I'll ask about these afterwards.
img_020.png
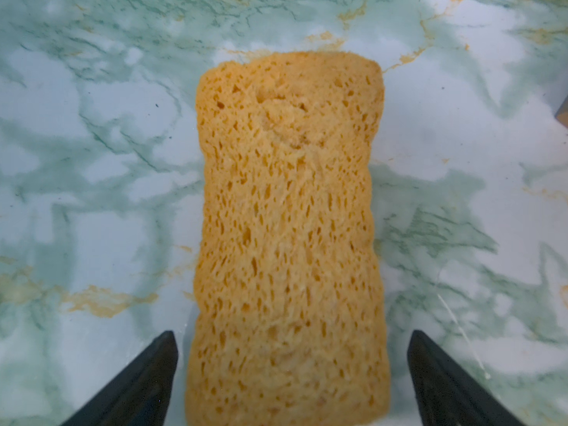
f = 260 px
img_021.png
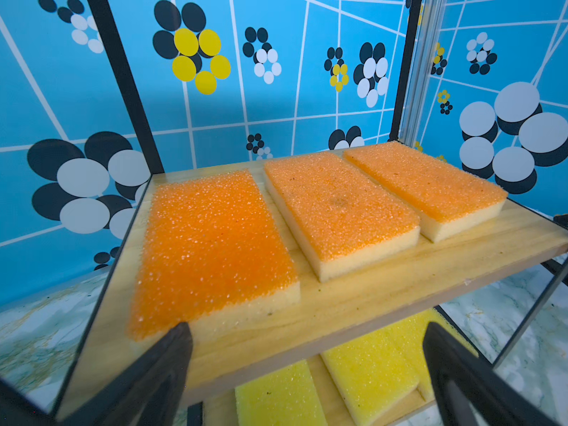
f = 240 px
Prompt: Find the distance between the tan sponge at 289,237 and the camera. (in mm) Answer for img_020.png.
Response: About 80 millimetres

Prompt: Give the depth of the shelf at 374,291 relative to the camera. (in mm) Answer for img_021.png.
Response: About 124 millimetres

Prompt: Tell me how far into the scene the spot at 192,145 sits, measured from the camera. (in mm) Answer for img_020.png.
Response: About 114 millimetres

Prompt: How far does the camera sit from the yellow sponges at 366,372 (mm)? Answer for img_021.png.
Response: About 226 millimetres

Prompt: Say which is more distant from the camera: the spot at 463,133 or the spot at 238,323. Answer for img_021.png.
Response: The spot at 463,133

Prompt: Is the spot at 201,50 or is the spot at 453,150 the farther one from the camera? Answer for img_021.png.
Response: The spot at 453,150

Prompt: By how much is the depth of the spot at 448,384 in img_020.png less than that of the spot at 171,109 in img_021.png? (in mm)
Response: 313 millimetres

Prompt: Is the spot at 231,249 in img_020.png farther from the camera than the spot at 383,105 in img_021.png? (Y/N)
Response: N

